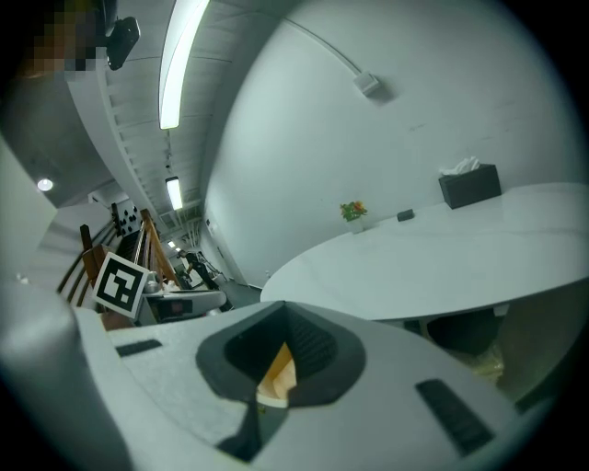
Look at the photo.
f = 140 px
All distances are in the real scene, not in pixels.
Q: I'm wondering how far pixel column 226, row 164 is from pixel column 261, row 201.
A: about 70.2 centimetres
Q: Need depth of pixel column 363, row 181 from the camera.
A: about 59.4 centimetres
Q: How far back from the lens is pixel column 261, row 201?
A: about 122.5 centimetres
